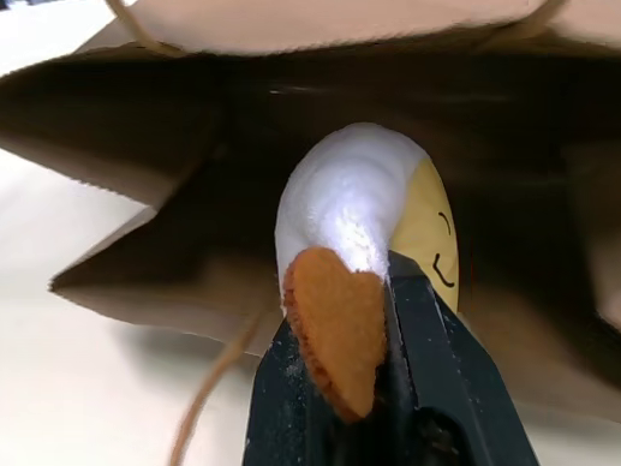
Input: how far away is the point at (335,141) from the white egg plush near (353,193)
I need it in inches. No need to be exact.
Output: Roughly 1 in in a straight line.
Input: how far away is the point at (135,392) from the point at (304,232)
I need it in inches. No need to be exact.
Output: Roughly 4 in in a straight line.
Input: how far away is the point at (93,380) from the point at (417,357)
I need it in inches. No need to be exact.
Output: Roughly 5 in in a straight line.
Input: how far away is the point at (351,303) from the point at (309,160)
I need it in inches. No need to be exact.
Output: Roughly 2 in in a straight line.
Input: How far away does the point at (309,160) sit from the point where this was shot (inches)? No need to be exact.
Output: 4 in or so.
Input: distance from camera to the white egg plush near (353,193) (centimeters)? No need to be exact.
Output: I'd say 9 cm.
